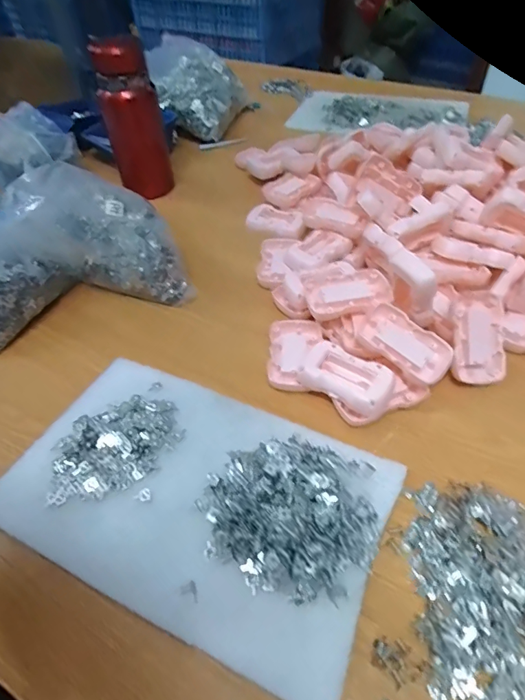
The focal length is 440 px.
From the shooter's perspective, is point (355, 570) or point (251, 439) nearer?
point (355, 570)

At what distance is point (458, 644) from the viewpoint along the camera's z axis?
285mm

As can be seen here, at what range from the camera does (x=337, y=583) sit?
305 millimetres

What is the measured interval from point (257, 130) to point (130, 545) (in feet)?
3.025

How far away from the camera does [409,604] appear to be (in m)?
0.307

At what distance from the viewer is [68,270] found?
55.2 cm

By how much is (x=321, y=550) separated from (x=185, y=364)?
0.857 ft

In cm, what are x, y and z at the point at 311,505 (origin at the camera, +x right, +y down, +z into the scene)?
(3.6, 11.5, 32.5)

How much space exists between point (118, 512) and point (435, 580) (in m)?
0.245

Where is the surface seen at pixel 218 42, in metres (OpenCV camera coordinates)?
(-0.243, -1.710, 2.446)

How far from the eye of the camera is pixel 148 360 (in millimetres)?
498

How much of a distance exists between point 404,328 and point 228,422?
19.8cm

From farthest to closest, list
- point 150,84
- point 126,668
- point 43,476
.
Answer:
point 150,84
point 43,476
point 126,668

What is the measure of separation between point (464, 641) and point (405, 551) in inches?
2.59

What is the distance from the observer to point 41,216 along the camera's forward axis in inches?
22.71

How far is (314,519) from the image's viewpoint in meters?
0.319

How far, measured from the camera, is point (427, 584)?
12.46 inches

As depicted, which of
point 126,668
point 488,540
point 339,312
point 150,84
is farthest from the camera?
point 150,84

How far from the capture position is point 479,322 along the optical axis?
44.5 cm

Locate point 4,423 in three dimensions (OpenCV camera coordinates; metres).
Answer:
(-0.255, 0.073, 0.435)

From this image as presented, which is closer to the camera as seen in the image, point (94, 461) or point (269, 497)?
point (269, 497)

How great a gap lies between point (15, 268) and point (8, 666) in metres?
0.385
